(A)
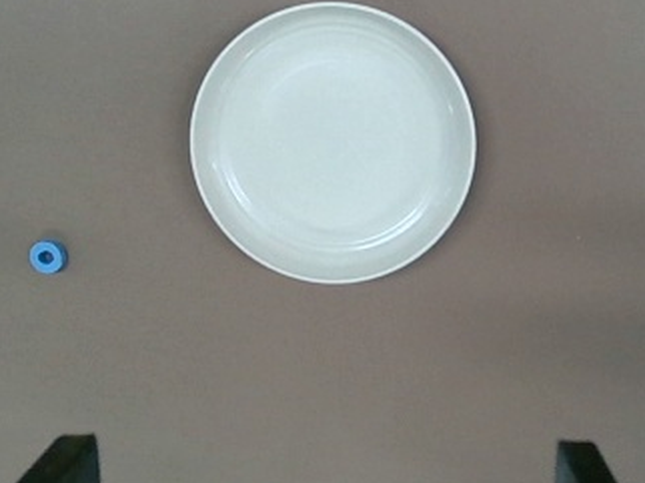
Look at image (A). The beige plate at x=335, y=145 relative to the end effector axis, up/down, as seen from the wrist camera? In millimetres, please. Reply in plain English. In the wrist view, the vertical jog that puts the tool tip in line with the beige plate at x=335, y=145 is 35 mm up.
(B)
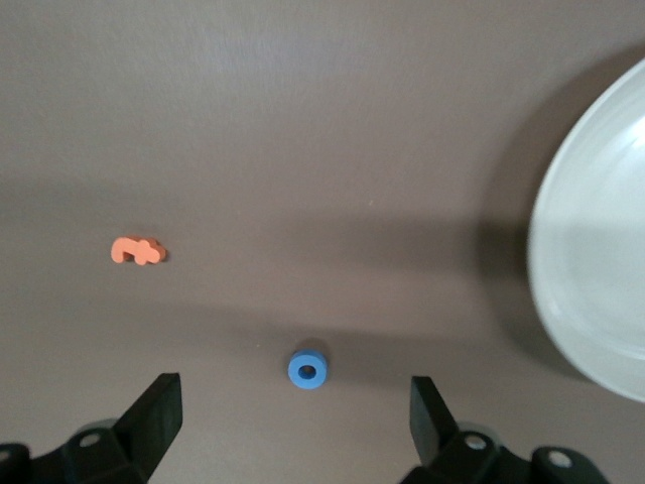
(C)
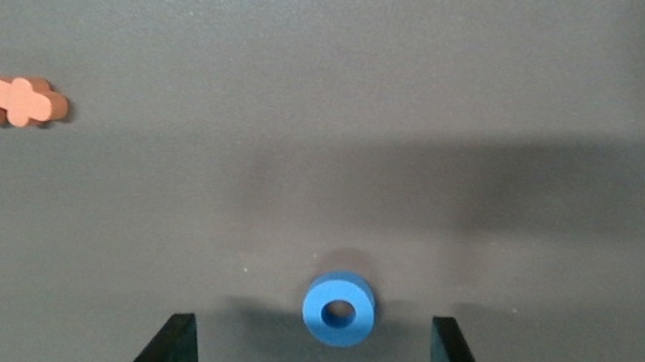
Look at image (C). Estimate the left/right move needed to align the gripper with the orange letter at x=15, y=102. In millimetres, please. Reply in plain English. Compared with the fingertips, the orange letter at x=15, y=102 sits off to the side by 99 mm to the left.
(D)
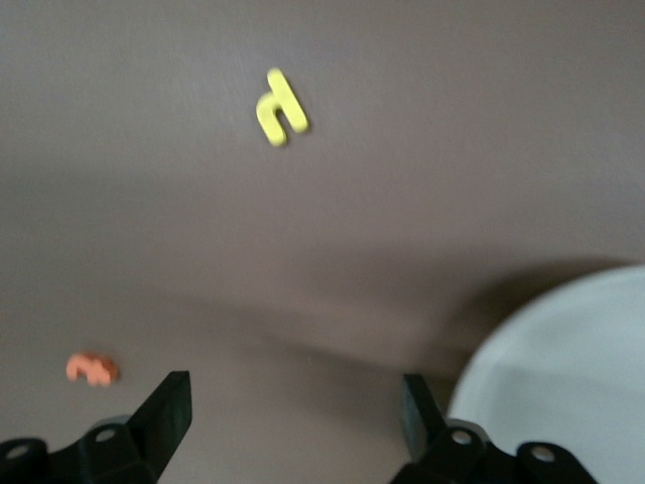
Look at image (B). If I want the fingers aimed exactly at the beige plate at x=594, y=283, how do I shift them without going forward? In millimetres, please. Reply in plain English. The gripper is lined up with the beige plate at x=594, y=283 once it moves 164 mm to the right and 30 mm up.
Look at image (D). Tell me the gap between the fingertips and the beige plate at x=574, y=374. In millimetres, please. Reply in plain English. The separation between the fingertips and the beige plate at x=574, y=374 measures 155 mm.
